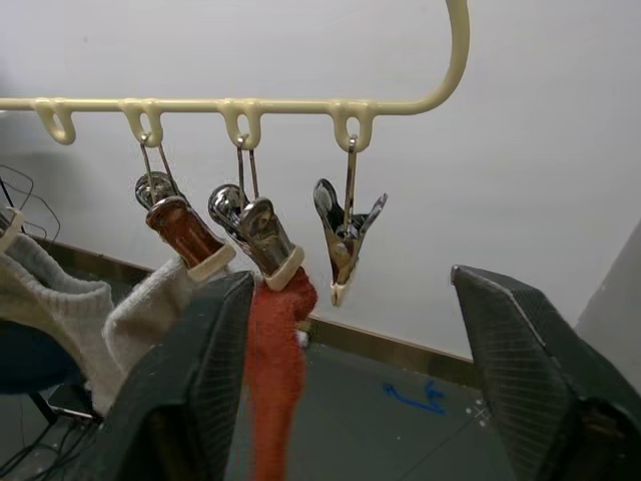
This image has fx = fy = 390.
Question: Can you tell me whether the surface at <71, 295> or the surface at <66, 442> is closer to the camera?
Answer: the surface at <71, 295>

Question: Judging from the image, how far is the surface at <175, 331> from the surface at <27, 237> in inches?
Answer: 7.2 in

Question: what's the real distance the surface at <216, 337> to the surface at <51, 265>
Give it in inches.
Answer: 7.2 in

